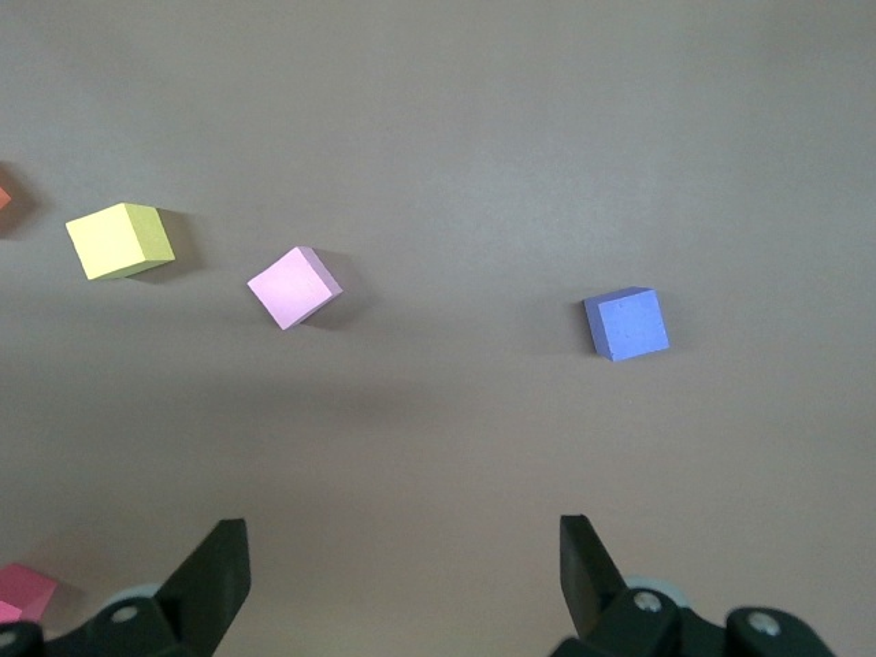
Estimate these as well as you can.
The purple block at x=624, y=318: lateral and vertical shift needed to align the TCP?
19.6cm to the right / 3.0cm up
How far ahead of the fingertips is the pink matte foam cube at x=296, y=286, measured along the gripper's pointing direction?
36.7cm
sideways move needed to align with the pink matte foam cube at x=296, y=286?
12.8cm to the left
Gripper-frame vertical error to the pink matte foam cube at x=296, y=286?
6.1cm up
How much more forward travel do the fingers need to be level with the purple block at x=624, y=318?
36.3cm
